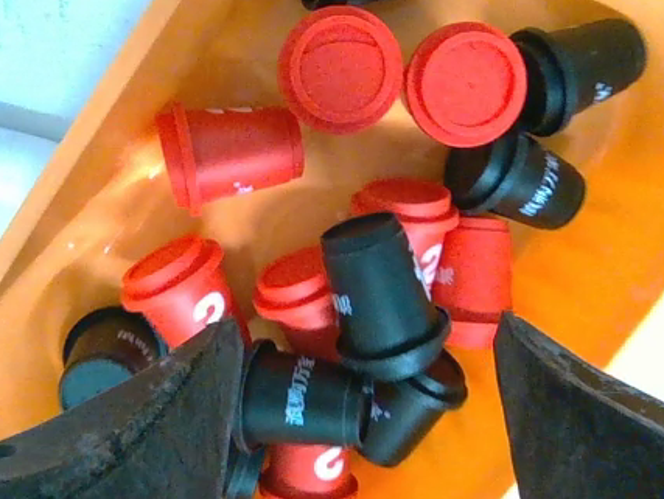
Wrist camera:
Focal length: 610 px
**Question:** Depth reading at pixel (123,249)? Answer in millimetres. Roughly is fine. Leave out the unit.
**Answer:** 214

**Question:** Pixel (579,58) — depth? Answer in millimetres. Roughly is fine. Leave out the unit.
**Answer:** 188

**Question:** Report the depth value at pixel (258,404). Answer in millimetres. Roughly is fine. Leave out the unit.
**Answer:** 187

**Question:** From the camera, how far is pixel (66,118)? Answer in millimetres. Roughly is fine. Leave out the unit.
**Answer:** 207

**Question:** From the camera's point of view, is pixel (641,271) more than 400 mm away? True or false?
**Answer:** False.

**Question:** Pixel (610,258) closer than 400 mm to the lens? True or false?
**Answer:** True.

